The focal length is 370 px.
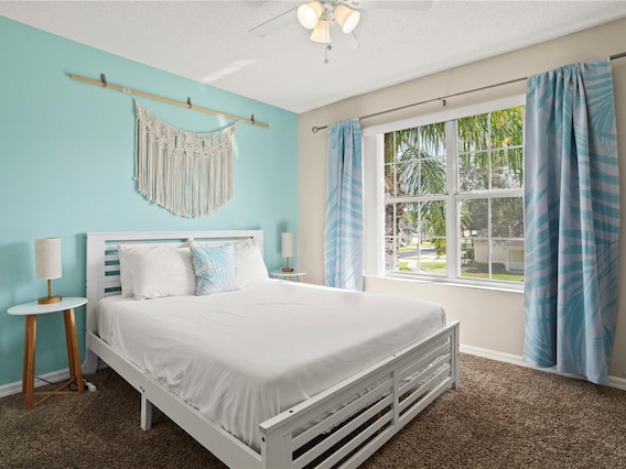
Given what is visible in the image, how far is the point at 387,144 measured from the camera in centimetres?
400

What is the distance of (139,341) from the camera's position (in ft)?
7.15

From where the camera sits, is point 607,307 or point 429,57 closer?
point 607,307

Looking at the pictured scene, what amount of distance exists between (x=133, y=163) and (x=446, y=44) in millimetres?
2778

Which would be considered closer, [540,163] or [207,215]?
[540,163]

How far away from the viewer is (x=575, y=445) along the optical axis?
6.18 ft

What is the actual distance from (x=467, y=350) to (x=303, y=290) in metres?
1.58

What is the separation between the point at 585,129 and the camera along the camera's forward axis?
98.4 inches

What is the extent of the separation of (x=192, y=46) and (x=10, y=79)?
1.27m

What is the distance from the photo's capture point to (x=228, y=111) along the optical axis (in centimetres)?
393

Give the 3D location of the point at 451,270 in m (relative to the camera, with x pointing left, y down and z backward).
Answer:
(-1.32, 0.34, -3.47)

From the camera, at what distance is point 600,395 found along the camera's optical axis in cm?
238

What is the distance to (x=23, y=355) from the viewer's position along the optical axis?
2645 millimetres

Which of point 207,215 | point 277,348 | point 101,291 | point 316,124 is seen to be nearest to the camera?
point 277,348

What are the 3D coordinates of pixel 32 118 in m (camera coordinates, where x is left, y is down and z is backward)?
(2.02, -0.84, -2.70)

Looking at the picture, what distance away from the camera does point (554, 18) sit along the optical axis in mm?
2498

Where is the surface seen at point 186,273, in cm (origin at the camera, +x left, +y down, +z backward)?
(104, 32, -305)

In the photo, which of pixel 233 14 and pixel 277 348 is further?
pixel 233 14

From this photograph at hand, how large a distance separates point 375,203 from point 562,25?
2136 mm

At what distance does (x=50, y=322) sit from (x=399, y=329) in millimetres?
2569

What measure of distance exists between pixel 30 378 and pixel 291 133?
346 centimetres

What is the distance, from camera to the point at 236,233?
392cm

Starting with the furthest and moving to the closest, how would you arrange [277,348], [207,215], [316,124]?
[316,124] → [207,215] → [277,348]
